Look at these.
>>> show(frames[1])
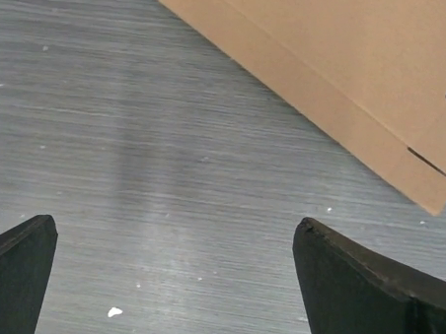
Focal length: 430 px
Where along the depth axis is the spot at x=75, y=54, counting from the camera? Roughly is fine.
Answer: 12 inches
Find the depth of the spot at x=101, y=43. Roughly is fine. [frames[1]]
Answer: 12 inches
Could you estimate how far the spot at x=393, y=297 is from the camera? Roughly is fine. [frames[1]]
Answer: 3 inches
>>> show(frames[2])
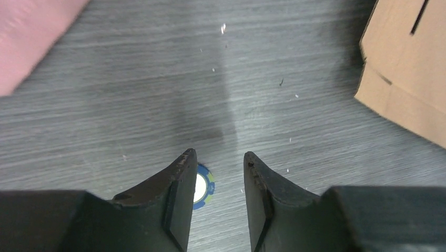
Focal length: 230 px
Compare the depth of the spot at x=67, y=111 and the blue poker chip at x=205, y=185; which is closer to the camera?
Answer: The spot at x=67, y=111
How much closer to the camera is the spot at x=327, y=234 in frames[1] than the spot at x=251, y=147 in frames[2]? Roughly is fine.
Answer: 2 inches
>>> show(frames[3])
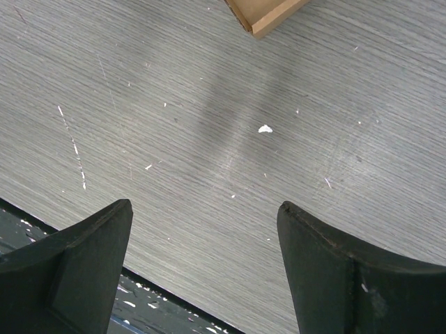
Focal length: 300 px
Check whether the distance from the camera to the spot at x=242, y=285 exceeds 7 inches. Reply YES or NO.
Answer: YES
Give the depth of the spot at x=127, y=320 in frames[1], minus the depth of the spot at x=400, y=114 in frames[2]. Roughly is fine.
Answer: 5 inches
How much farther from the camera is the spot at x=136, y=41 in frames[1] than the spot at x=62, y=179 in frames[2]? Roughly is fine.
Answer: 6 inches
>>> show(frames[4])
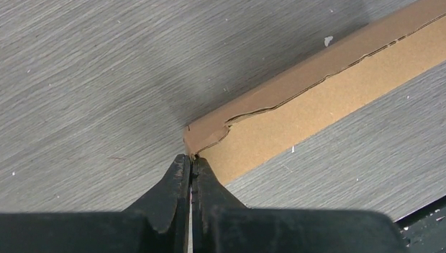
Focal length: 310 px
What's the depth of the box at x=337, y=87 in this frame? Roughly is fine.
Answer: 6 inches
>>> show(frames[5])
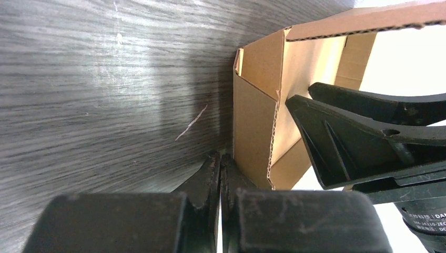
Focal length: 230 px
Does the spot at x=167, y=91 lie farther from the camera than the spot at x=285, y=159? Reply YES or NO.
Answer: NO
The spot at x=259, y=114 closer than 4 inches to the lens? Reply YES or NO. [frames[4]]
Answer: NO
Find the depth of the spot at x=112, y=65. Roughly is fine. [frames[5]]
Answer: 3 inches
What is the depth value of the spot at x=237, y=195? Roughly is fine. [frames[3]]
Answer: 10 inches
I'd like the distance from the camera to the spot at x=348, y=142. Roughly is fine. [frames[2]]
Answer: 8 inches
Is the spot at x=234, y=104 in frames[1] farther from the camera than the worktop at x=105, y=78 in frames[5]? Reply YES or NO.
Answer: YES
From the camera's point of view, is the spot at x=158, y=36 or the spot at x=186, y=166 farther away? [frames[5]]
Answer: The spot at x=186, y=166
